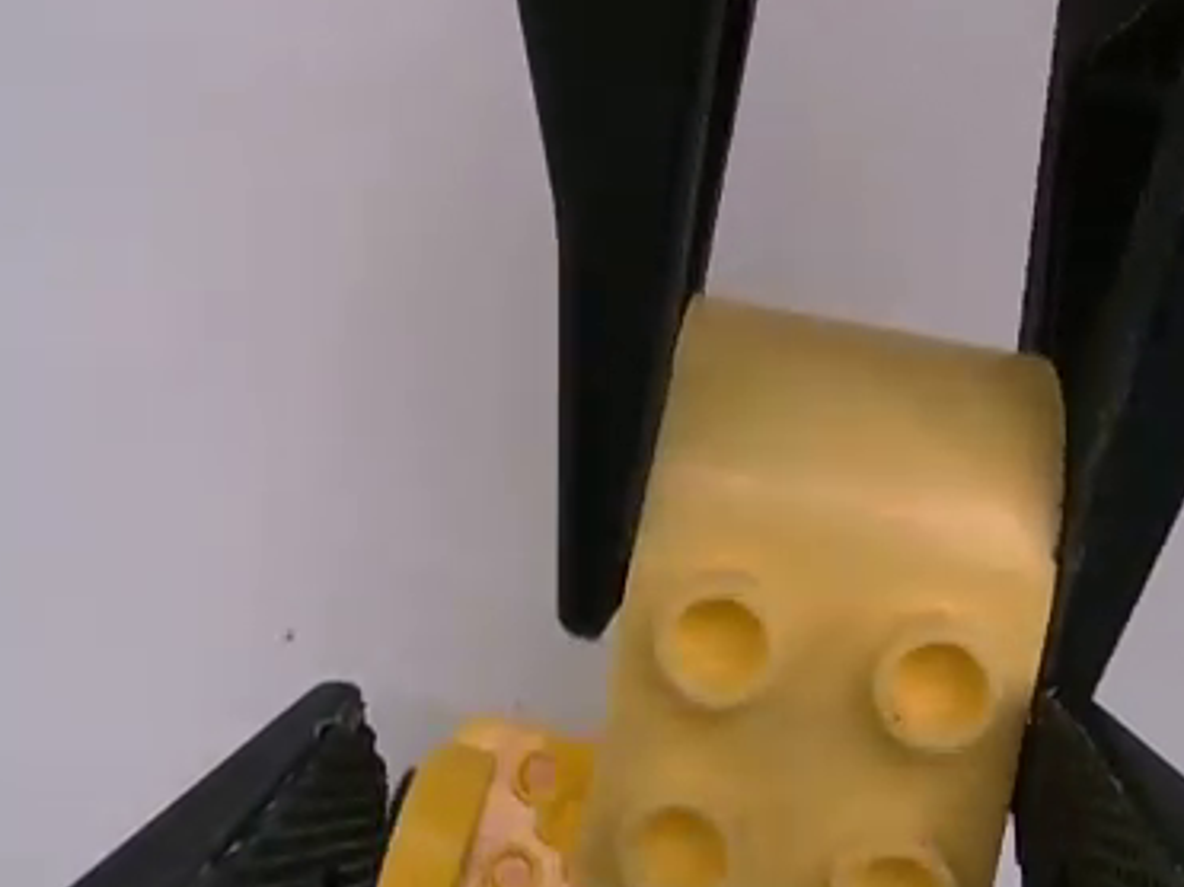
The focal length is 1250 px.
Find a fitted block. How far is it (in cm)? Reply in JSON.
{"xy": [831, 626], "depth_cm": 9.2}
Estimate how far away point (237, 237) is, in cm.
28.1
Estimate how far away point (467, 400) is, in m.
0.267
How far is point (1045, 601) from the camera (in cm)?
9.2
